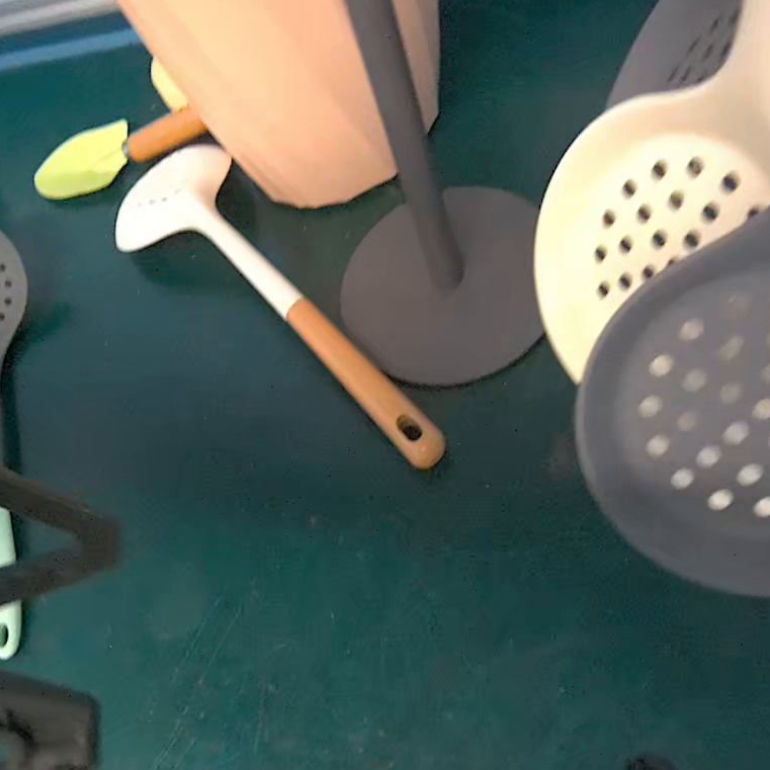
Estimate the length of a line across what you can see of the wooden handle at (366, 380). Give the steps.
Real size ≈ 12.3 cm
Endpoints: (297, 302), (437, 461)
Size in pixels = √((437 - 297)² + (461 - 302)²) = 212 px
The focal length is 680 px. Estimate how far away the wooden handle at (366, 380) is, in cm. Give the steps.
Depth = focal length × real size / size in pixels = 680 × 12.3 / 212 = 39.5 cm
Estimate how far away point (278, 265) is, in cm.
47.7
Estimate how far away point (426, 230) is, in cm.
38.1
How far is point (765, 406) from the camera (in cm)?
19.1
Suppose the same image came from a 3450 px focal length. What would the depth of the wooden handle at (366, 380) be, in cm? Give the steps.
Depth = focal length × real size / size in pixels = 3450 × 12.3 / 212 = 200.2 cm
